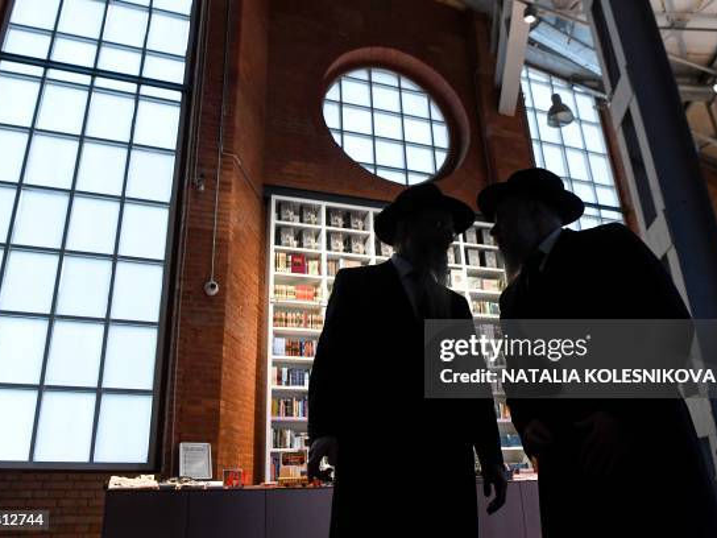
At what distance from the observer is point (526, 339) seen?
158 centimetres

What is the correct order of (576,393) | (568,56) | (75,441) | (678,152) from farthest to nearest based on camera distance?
(568,56)
(75,441)
(678,152)
(576,393)

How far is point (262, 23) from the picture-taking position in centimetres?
762

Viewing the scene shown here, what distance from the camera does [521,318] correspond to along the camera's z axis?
1.59 m

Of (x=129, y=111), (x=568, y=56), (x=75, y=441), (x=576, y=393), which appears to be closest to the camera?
(x=576, y=393)

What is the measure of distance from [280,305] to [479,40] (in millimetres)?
5823

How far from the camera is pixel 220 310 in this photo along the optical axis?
5411 mm

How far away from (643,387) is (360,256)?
17.6ft

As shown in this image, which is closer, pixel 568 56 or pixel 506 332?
pixel 506 332

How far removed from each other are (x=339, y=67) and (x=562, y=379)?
7.50m

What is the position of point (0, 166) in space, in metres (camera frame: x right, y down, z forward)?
(-3.42, -0.98, 5.36)

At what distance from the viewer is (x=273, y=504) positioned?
11.2 ft

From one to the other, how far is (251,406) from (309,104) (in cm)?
404

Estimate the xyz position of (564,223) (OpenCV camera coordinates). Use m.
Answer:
(0.63, -0.14, 1.73)

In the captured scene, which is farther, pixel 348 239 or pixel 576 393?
pixel 348 239

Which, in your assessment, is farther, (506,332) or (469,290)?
(469,290)

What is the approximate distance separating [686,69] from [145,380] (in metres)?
9.81

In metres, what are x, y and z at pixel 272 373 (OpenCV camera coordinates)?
(-0.90, 1.09, 5.89)

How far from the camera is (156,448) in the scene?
4.93 meters

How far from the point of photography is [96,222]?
217 inches

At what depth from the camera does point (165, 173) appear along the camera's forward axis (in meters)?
5.98

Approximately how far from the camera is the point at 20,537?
14.4 feet

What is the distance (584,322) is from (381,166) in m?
6.57
